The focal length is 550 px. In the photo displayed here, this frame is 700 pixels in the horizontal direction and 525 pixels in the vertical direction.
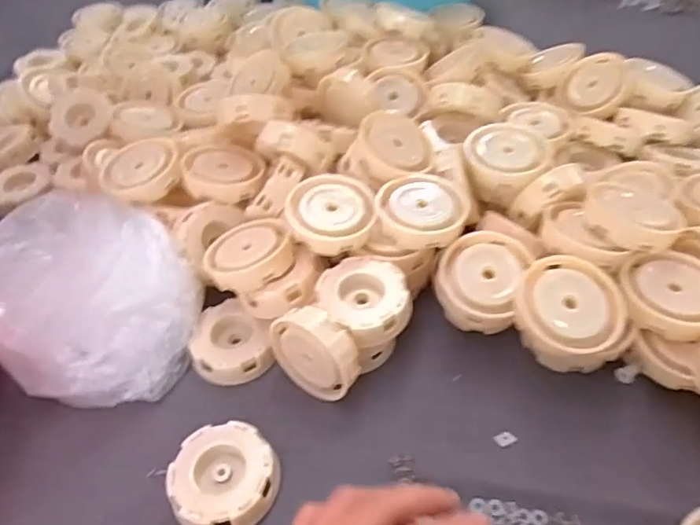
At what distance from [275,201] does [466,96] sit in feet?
0.673

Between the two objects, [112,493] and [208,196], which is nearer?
[112,493]

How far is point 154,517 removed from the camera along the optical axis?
34.3 cm

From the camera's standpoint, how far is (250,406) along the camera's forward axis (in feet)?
1.308

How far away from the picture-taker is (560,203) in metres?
0.414

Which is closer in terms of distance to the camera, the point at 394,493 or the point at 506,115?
the point at 394,493

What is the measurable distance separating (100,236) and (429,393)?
0.881ft

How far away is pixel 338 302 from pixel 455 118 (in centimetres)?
25.1

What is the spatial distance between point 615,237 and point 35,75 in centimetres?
60.7

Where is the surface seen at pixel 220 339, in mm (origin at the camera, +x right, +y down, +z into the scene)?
(-98, 59, 418)

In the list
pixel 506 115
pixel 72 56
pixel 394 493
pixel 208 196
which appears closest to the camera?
pixel 394 493

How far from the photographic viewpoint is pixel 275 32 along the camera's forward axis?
1.963 ft

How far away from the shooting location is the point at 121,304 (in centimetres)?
38.1

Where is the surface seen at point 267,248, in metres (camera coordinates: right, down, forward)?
(-0.061, -0.010, 0.411)

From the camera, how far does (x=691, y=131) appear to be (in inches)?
19.78

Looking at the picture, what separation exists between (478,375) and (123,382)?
25.5 cm

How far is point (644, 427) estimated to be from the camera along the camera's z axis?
36.5 cm

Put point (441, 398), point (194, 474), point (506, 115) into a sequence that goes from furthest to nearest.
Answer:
point (506, 115) > point (441, 398) > point (194, 474)

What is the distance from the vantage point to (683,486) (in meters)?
0.340

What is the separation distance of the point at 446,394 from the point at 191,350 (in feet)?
0.619

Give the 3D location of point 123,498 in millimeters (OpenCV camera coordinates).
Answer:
(-144, 150, 350)

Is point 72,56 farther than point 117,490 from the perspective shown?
Yes

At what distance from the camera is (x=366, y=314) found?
1.217 feet
